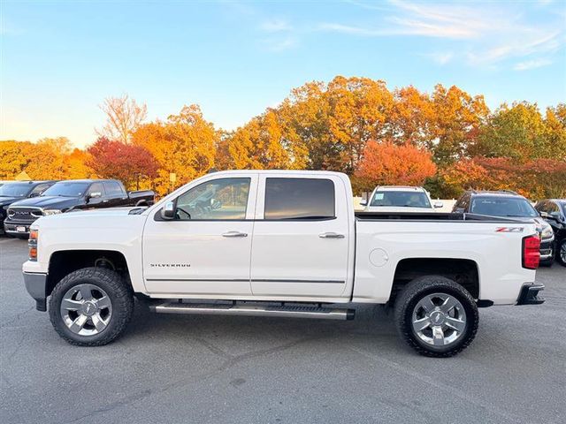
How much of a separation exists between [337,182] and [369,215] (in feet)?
4.61

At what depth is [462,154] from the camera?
36844 millimetres

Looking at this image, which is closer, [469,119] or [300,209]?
[300,209]

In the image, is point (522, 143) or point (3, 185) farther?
point (522, 143)

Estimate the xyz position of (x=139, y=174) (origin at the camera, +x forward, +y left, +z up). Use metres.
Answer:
(28.44, 9.72, 2.54)

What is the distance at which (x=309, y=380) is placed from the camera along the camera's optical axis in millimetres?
3797

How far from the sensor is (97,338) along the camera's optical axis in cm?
447

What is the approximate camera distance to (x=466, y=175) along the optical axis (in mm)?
24078

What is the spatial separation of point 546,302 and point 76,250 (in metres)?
6.70

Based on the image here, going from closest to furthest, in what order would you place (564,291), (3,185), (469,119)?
(564,291) < (3,185) < (469,119)

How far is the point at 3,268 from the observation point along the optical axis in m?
8.41

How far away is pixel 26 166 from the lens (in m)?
47.8

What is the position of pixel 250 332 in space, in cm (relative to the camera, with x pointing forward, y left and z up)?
(502, 39, -144)

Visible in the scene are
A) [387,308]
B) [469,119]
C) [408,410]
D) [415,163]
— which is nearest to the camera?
[408,410]

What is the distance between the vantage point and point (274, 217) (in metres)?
4.47

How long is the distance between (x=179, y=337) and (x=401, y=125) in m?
37.0

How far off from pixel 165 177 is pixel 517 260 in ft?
92.1

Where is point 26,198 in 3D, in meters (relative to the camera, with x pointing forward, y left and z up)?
(13.60, 8.31, 0.44)

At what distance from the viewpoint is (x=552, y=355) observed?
444 cm

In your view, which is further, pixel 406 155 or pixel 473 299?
pixel 406 155

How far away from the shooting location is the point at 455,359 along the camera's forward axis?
4.31m

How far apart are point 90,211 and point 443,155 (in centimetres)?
3709

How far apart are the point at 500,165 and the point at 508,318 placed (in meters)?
19.7
